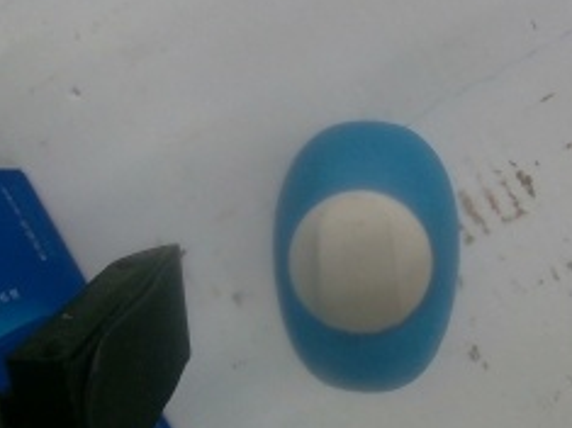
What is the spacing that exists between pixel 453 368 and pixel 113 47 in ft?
0.904

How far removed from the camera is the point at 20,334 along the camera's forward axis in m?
0.267

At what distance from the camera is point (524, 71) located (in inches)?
11.13

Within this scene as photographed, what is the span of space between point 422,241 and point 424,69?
20.3cm

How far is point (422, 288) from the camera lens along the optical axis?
0.382 feet

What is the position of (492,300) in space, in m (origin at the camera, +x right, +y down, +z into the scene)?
(0.120, 0.050, 0.295)

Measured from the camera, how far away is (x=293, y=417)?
32.1 centimetres

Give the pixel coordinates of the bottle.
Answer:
[368, 159]

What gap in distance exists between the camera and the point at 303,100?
1.004 ft

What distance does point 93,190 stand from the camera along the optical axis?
0.332 meters

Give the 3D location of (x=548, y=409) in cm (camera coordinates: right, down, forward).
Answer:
(15.5, 11.6, 29.3)

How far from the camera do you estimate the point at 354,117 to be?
0.988 ft

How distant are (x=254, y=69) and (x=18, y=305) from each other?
177 mm

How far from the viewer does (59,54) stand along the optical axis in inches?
12.98

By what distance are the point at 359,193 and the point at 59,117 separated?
0.887 ft

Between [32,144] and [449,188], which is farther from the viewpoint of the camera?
[32,144]

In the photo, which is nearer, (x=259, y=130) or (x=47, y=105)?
(x=259, y=130)

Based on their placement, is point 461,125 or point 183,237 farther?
point 183,237
